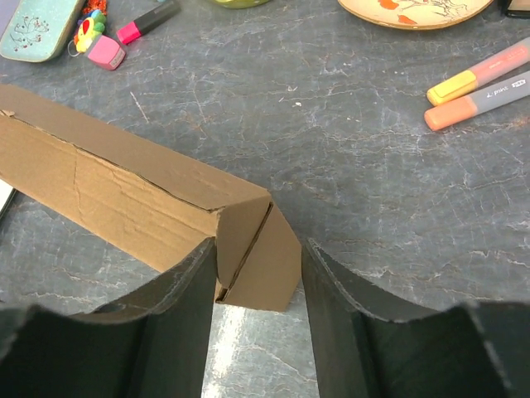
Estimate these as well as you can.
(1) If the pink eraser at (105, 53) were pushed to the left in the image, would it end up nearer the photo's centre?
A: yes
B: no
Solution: B
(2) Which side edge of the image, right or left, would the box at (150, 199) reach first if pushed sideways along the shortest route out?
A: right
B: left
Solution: B
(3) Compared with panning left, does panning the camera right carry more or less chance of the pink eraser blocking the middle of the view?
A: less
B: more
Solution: A
